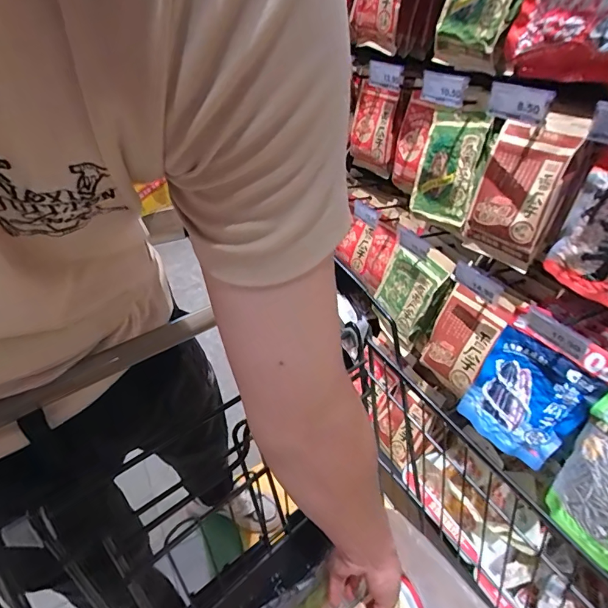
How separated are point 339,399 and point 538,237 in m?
0.567

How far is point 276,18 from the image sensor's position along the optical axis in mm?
134

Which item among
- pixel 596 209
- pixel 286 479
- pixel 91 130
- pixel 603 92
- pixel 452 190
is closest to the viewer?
pixel 91 130

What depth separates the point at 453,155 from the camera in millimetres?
792

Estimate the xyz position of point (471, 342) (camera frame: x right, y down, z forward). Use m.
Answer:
(0.333, 0.077, 0.813)

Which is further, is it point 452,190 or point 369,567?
point 452,190

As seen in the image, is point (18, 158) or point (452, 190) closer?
point (18, 158)

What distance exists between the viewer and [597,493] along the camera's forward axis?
59.5 centimetres

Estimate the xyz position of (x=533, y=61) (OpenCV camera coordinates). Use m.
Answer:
(0.348, -0.369, 0.620)

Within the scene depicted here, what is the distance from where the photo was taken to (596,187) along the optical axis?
0.619 metres

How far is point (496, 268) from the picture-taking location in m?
0.839

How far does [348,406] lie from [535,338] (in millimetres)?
555

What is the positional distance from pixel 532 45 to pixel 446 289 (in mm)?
451

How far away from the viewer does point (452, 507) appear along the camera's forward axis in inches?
36.88

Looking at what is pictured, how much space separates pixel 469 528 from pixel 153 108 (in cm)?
104.4

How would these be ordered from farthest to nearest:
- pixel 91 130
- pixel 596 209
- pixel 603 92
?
1. pixel 596 209
2. pixel 603 92
3. pixel 91 130

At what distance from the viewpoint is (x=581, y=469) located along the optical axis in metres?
0.634

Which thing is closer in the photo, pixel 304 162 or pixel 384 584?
pixel 304 162

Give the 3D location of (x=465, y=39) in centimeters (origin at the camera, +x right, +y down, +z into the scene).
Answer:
(26.9, -44.2, 68.2)

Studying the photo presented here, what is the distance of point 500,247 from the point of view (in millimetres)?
710

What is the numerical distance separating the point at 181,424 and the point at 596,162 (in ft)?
2.395

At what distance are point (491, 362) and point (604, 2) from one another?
1.817 ft

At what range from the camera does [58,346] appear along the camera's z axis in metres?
0.358
